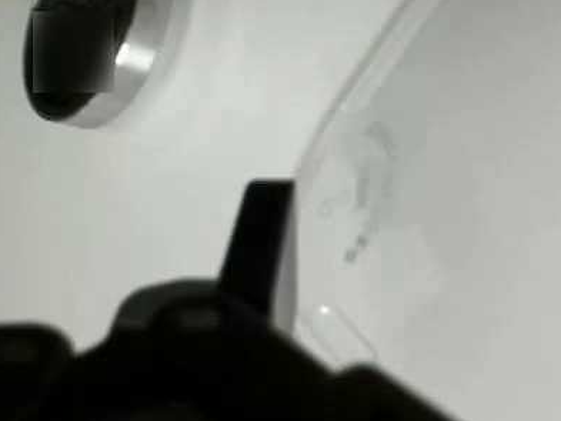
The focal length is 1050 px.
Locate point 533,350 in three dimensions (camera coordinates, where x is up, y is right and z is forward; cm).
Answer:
(-3.8, 6.9, 28.5)

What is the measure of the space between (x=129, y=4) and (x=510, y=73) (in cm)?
17.7

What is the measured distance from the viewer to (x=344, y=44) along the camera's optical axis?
14.36 inches

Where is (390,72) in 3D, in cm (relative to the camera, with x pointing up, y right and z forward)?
(4.6, 3.7, 34.4)

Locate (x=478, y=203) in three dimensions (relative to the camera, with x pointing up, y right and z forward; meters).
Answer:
(0.002, 0.059, 0.306)

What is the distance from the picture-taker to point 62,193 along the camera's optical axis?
1.655 ft

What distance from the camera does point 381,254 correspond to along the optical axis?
13.21 inches

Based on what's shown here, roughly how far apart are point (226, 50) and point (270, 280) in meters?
0.300

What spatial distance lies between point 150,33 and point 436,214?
0.520ft

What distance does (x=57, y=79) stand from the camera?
44.8cm

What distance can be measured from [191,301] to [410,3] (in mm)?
242

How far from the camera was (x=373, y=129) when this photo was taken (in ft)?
1.140

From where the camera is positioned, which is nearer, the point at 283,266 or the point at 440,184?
the point at 283,266

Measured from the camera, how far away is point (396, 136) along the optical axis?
1.110ft

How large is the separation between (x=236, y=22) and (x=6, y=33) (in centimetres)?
21.4

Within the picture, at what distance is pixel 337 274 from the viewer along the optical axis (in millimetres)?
350

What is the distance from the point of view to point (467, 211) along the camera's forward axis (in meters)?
0.310

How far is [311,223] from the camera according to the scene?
0.364m

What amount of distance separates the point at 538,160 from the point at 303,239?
10.2cm
